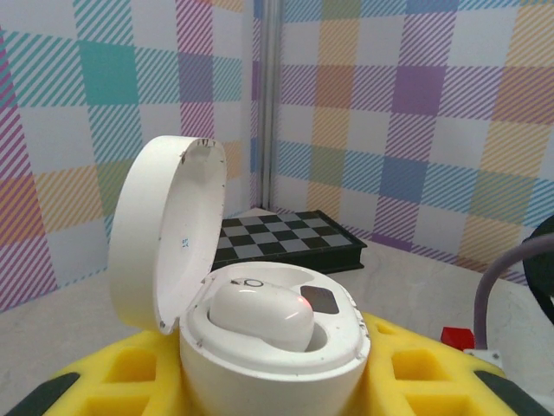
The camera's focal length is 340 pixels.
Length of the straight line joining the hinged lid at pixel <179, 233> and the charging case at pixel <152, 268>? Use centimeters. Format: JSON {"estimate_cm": 3}
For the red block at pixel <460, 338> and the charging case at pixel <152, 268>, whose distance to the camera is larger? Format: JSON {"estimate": "red block"}
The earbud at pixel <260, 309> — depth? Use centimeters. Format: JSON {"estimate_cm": 6}
